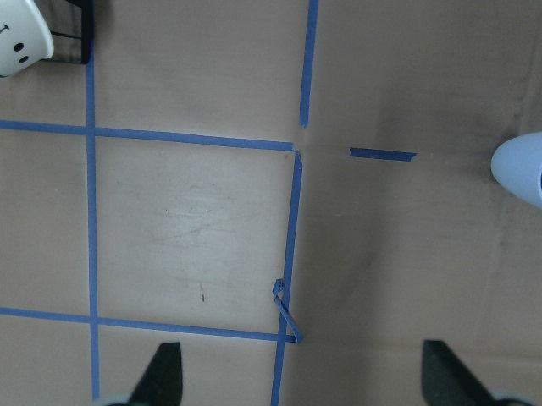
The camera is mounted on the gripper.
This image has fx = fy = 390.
Tell me: pixel (x=12, y=386) or pixel (x=435, y=56), which is nearer the camera? pixel (x=435, y=56)
How far away from the viewer does pixel (x=503, y=70) sit? approximately 16.3 inches
Find the depth of pixel (x=191, y=331). approximately 19.4 inches
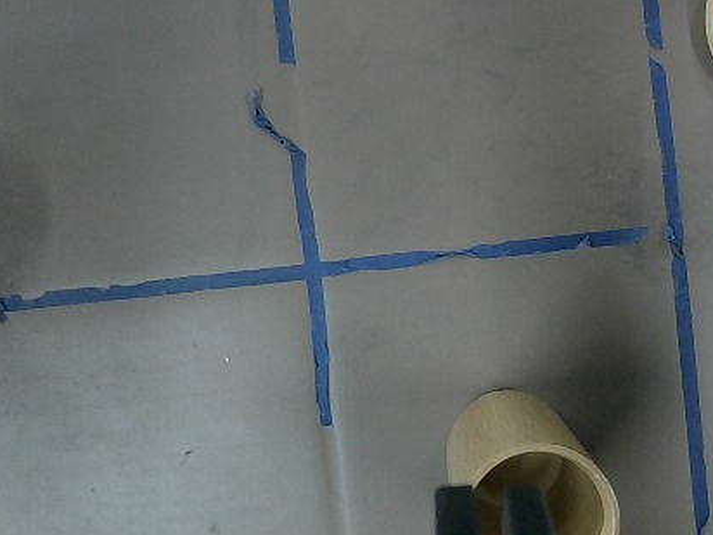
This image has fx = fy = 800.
Tell me: pixel (x=535, y=322) or pixel (x=521, y=506), which is nearer the camera? pixel (x=521, y=506)
How far away from the viewer does pixel (x=308, y=40) sit? approximately 20.2 inches
Find the depth of pixel (x=539, y=483). approximately 19.4 inches
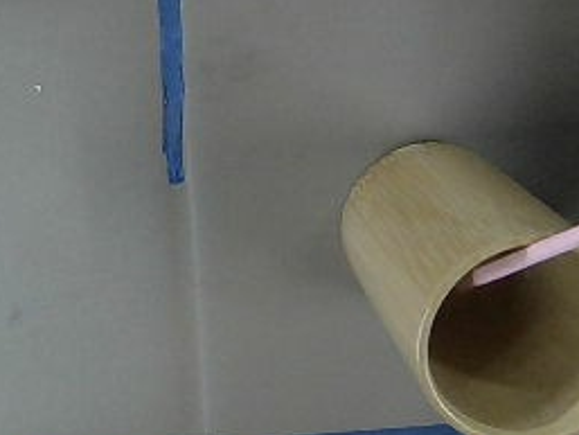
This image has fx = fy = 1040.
Tell me: pixel (x=539, y=70) or pixel (x=406, y=341), which is nearer the camera? pixel (x=406, y=341)
How far away from the viewer does pixel (x=318, y=107) sit? approximately 18.9 inches
Find the depth of pixel (x=181, y=39). approximately 18.1 inches
